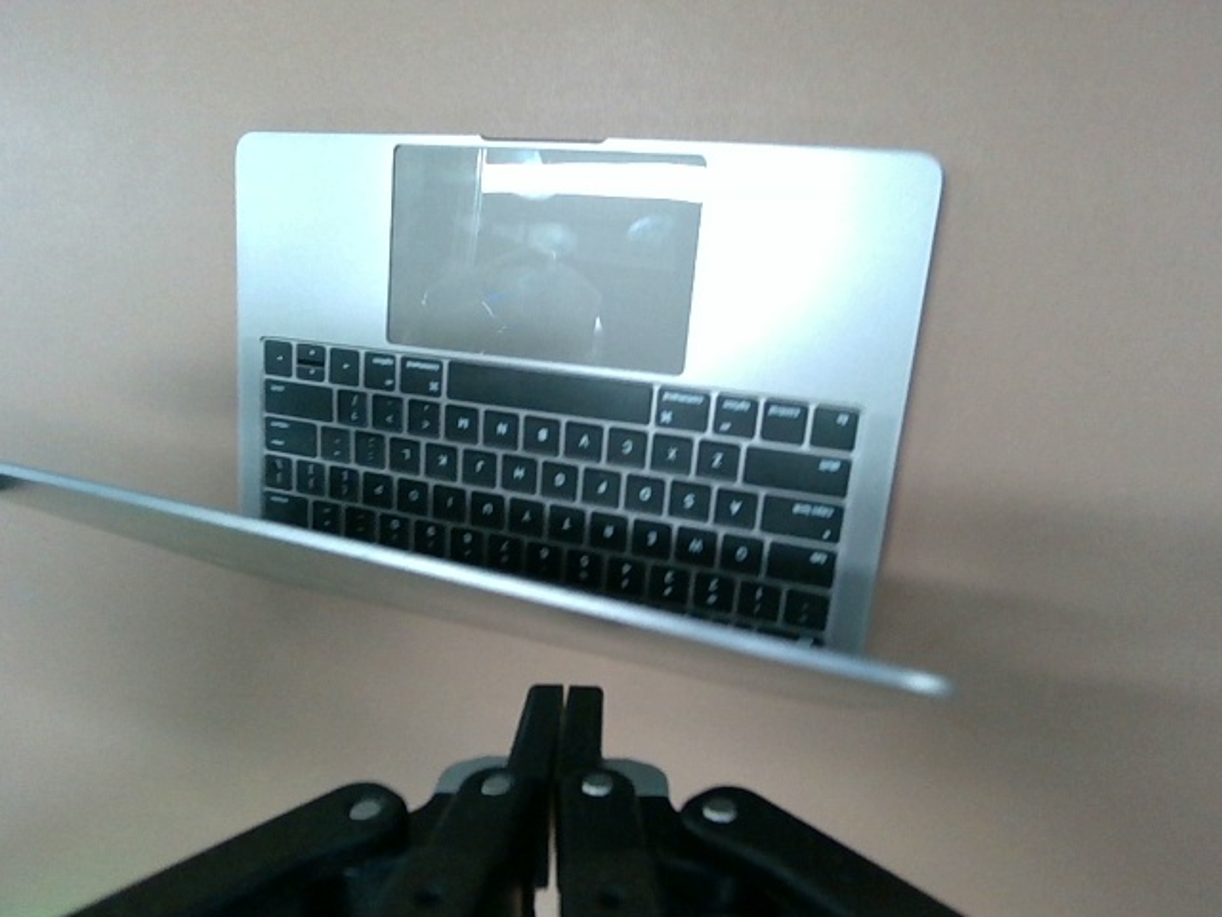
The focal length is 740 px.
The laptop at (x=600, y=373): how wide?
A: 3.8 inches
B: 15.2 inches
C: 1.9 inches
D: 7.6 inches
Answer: D
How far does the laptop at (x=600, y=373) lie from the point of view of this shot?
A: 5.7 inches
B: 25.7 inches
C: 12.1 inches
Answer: C
